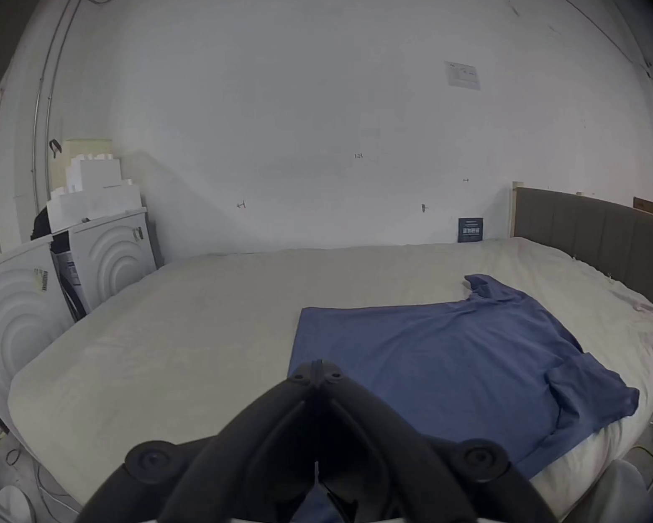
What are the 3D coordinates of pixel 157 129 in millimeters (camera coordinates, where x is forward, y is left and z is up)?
(1064, 1017, 818)

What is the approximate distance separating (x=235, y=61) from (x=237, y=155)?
58.1cm

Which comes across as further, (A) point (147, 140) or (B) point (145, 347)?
(A) point (147, 140)

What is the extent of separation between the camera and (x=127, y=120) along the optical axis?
3.368 ft

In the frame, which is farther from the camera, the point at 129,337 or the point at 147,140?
the point at 147,140

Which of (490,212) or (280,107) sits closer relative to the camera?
(280,107)

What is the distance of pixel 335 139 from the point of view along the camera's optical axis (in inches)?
43.52

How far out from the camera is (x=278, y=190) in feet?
3.904

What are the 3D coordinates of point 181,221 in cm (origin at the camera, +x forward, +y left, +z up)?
(124.6, 86.7, 24.5)

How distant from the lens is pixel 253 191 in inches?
46.96

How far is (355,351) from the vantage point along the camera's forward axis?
438 mm

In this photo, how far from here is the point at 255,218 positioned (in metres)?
1.237

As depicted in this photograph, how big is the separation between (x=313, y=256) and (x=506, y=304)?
0.784 m

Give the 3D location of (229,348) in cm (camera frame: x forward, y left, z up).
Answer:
(46.2, 20.8, -18.8)

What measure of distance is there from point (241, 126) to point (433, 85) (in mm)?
1069

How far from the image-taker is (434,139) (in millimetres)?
1085

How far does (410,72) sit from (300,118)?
2.163ft

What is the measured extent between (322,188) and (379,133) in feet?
1.358

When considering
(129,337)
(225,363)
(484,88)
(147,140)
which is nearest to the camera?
(225,363)

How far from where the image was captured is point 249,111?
1057 millimetres

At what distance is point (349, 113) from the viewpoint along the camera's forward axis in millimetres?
1062

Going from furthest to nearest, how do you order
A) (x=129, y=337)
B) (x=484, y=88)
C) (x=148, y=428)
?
(x=484, y=88) → (x=129, y=337) → (x=148, y=428)

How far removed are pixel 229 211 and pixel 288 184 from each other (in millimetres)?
362
